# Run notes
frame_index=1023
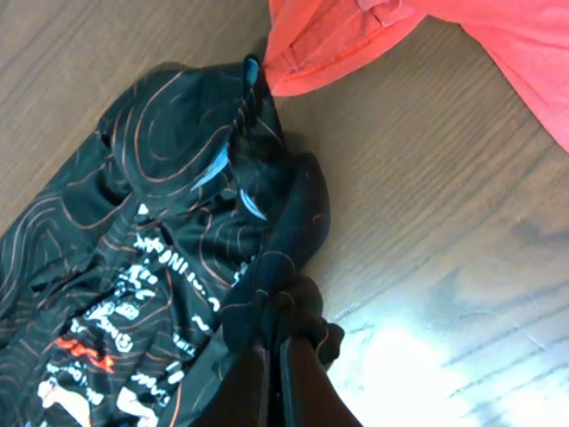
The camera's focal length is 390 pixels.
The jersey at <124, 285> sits 345 millimeters from the camera.
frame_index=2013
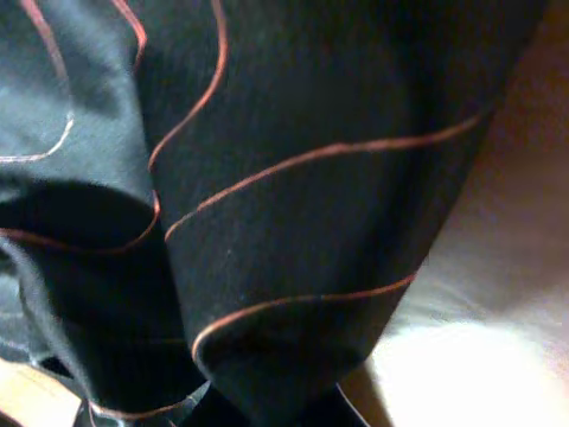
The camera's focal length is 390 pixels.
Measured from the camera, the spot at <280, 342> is 75 millimeters away.
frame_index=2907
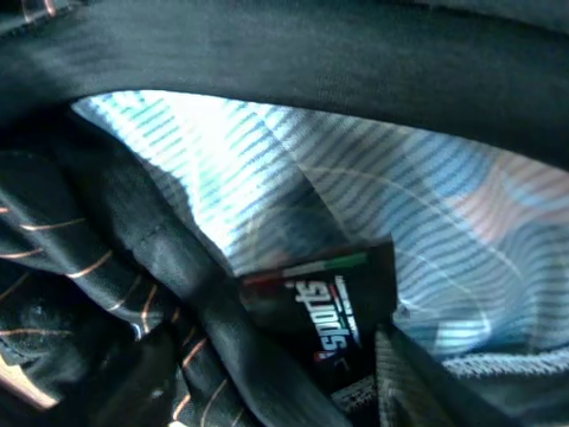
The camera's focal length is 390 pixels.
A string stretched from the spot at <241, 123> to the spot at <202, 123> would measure 11 millimeters.
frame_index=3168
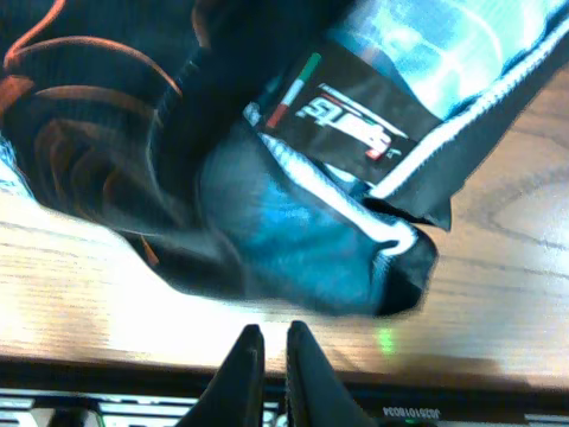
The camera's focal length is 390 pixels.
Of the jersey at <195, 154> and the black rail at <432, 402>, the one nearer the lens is the jersey.
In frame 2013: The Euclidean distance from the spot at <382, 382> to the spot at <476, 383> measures 21 millimeters.
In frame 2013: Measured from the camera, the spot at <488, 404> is 84 millimeters away.
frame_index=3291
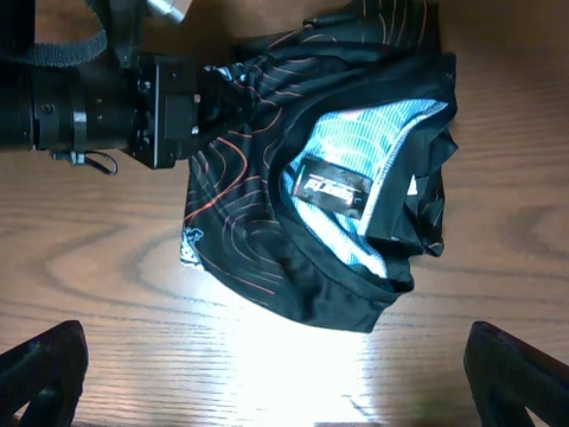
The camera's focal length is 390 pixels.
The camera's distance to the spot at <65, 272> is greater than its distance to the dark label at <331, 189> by 76 millimeters.
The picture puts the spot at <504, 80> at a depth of 295 millimeters.
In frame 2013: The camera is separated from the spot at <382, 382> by 94 millimeters.
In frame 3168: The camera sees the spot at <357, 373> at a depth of 298 millimeters.
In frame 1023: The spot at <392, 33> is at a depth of 281 millimeters.
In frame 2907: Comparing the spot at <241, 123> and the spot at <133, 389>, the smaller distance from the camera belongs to the spot at <133, 389>.
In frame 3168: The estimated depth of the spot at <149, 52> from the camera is 148 millimeters.
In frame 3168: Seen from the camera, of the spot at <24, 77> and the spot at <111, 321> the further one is the spot at <111, 321>.
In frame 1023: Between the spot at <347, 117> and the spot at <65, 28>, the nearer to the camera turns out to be the spot at <347, 117>.
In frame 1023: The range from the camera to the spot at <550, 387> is 270 millimeters.
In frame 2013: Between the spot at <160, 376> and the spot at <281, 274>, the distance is 89 millimeters.
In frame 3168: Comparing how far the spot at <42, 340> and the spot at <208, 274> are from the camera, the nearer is the spot at <208, 274>.
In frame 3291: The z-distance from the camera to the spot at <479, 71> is 296 millimeters.
